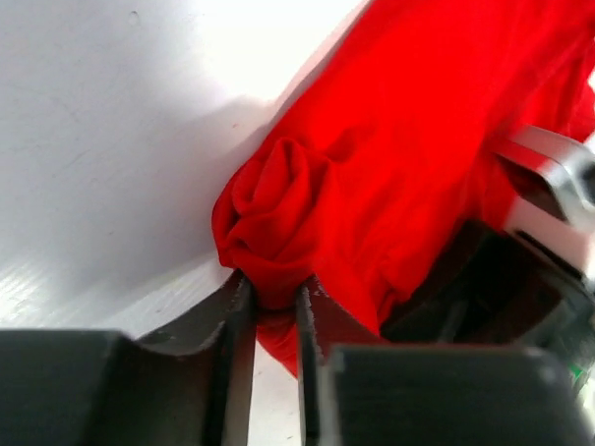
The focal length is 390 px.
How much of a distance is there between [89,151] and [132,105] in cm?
1.9

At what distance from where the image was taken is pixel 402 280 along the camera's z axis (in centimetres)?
22.7

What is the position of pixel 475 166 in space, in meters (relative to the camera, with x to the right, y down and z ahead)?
(0.103, -0.033, 0.223)

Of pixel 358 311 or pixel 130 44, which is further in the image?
pixel 358 311

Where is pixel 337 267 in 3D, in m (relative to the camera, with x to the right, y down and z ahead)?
(0.017, 0.019, 0.167)

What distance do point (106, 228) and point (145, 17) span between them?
66mm

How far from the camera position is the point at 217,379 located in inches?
2.54

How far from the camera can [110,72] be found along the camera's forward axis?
0.108 metres

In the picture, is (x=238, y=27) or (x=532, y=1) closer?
(x=238, y=27)

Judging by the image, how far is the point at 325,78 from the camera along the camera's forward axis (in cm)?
14.9

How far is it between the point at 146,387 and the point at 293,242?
99 mm

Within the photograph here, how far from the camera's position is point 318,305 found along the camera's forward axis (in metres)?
0.098

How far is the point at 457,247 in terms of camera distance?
23.6 centimetres

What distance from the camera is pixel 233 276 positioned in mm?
123

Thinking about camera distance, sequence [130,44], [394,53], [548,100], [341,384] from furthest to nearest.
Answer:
1. [548,100]
2. [394,53]
3. [130,44]
4. [341,384]

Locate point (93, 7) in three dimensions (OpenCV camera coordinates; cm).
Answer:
(-5.4, -5.7, 10.0)

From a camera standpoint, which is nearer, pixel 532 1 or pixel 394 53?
pixel 394 53

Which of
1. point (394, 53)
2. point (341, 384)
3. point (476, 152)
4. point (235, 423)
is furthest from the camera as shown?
point (476, 152)

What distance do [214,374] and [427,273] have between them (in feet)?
0.654

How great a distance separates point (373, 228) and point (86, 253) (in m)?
0.126

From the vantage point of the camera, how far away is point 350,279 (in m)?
0.180

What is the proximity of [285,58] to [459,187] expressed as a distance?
13.2 centimetres

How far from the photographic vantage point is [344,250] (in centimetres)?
17.6
